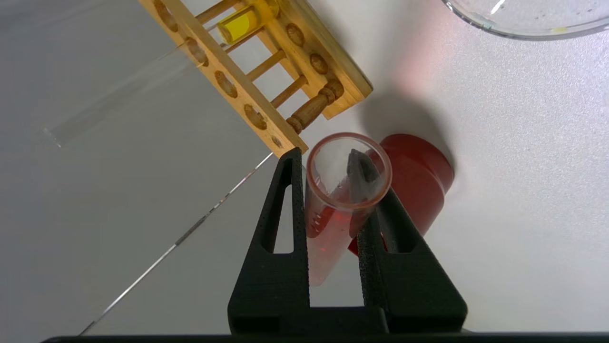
Tell me the distance between the camera and the surface at (490, 127). Report lengths in metres. 0.201 metres
Tell me the distance from the viewpoint to the surface at (217, 201). Report lengths in metres. 0.408 metres
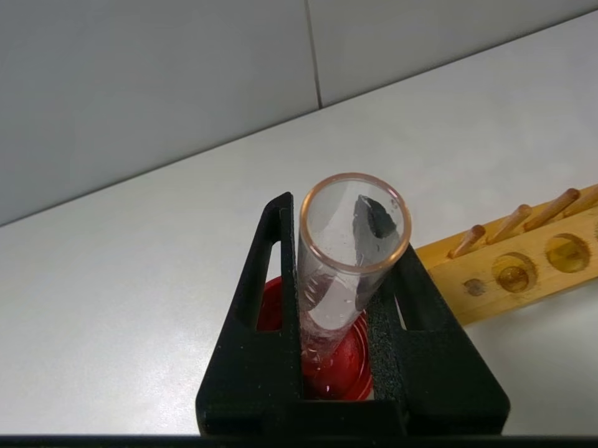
Tell me the distance between the camera and the surface at (432, 83). Report lengths in metres. 0.372 metres
Tell me the distance from the viewpoint to the red cup @ (345, 367). Report lengths in metres. 0.269 metres
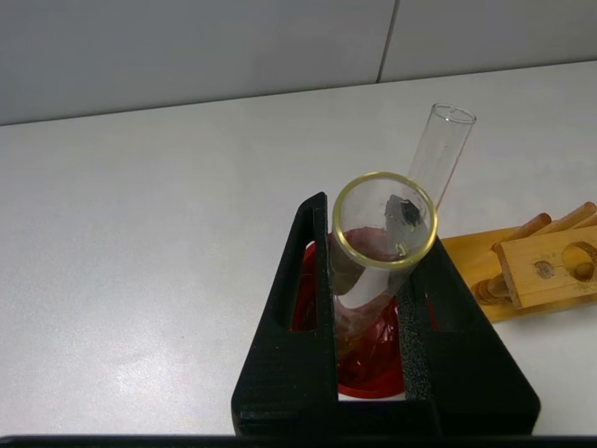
Tell me the distance between the camera and the surface at (300, 186). Report lengths in metres. 0.321 metres
Tell me the distance from the viewpoint to the surface at (102, 431). Report lengths in metres. 0.257 metres
